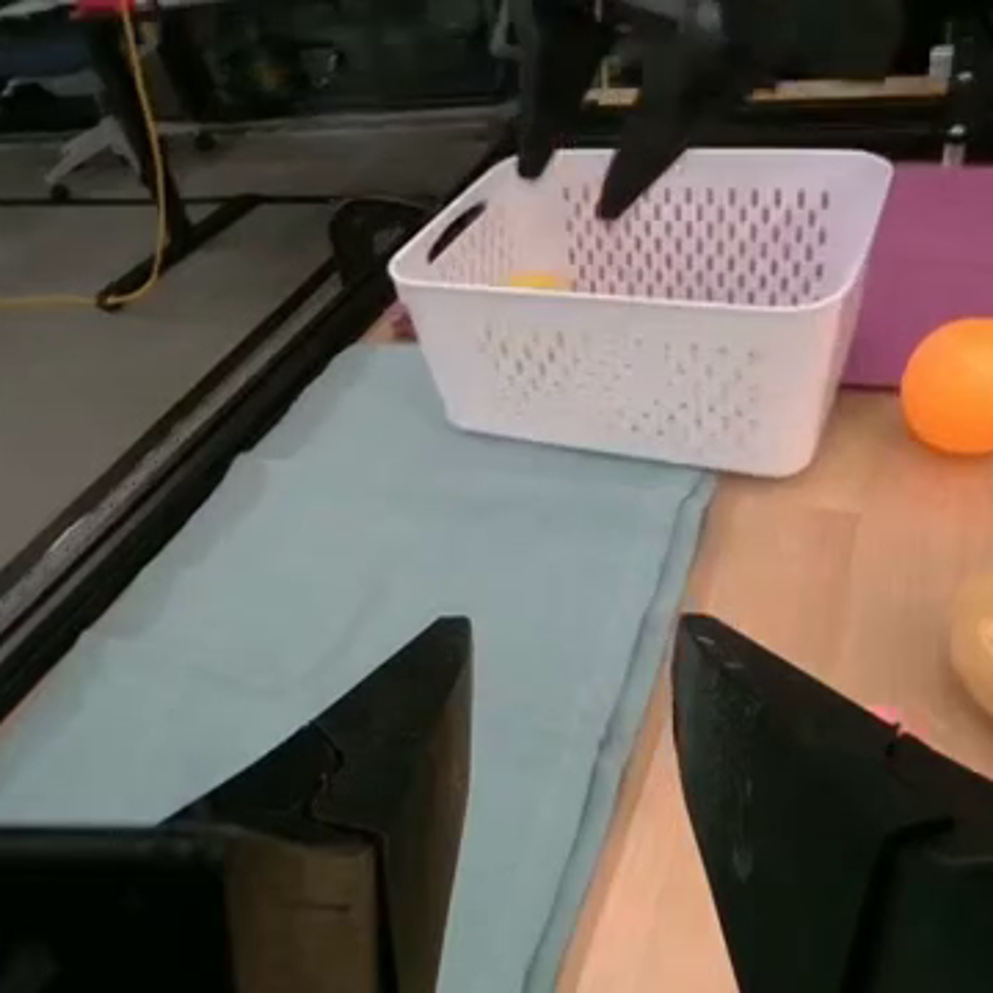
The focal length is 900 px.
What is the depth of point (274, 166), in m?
3.291
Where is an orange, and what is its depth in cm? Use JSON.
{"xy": [975, 370], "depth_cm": 33.8}
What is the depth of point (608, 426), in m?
0.381
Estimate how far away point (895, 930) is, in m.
0.058
